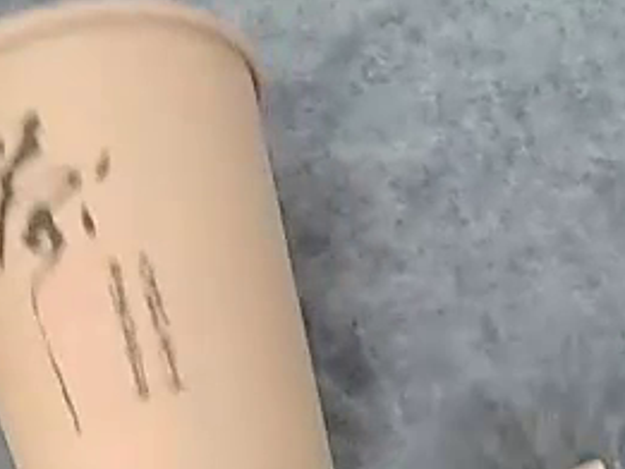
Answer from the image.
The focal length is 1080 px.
<question>Tell me the distance from the viewpoint to the spot at pixel <480, 214>. Use inches.</question>
<answer>approximately 9.2 inches</answer>
<question>Along the viewing direction, how far away is the cup near <104, 283>? Use inches.</question>
<answer>approximately 6.9 inches</answer>
<question>Distance of the spot at pixel <144, 412> from the lens? Use inches.</question>
<answer>approximately 6.7 inches</answer>
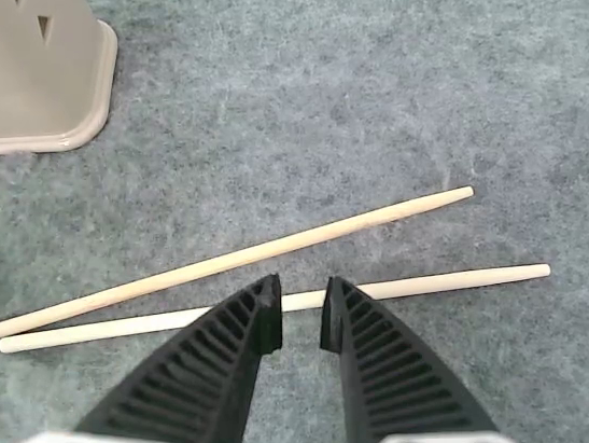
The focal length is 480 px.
<question>Tell me the distance from the viewpoint to the basket near <38, 64>. Use inches.</question>
<answer>approximately 6.9 inches</answer>
<question>Along the viewing direction, how far away is the spot at pixel <319, 175>? Use inches.</question>
<answer>approximately 7.6 inches</answer>
<question>Distance of the spot at pixel <142, 93> from the lens? Use inches.</question>
<answer>approximately 8.6 inches</answer>
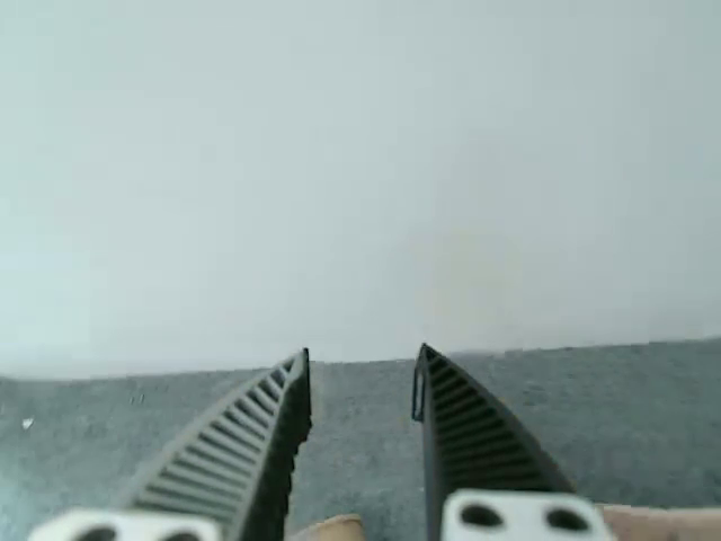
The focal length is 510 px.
<question>Tell me the distance from the viewpoint to the pale wall near <361, 168>. Use inches.</question>
<answer>approximately 13.6 inches</answer>
<question>Along the viewing direction, how far away is the spot at pixel <651, 112>? Use inches.</question>
<answer>approximately 12.1 inches</answer>
<question>Distance of the spot at pixel <326, 86> from the lens? Use inches.</question>
<answer>approximately 12.0 inches</answer>
